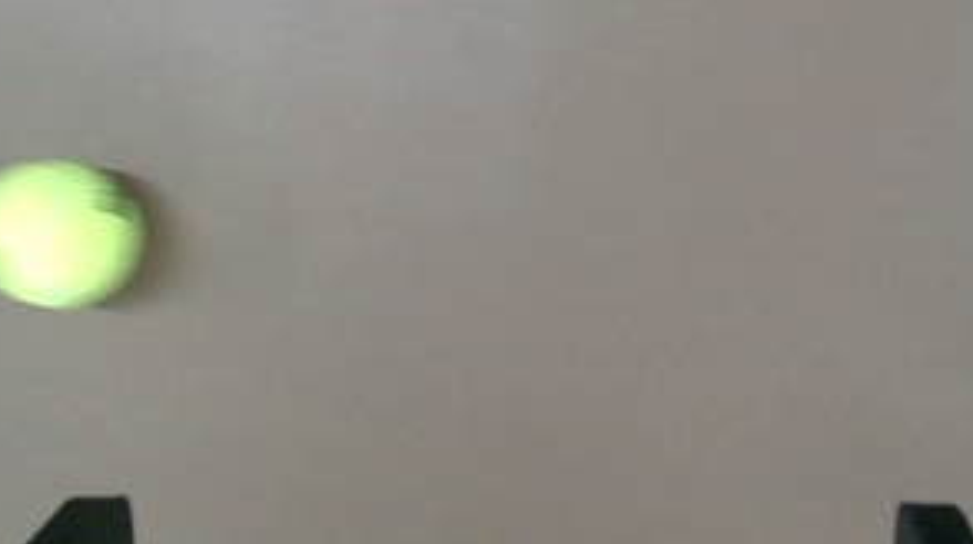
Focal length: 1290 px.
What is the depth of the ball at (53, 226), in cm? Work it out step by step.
True size ≈ 6.7 cm
Edge pixels: (53, 160), (53, 306)
Apparent size = 306 - 160 = 146 px
Depth = focal length × true size / apparent size = 1290 × 6.7 / 146 = 59.2 cm
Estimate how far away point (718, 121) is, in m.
0.60
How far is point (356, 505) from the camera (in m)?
0.62
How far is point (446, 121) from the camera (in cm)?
61.7
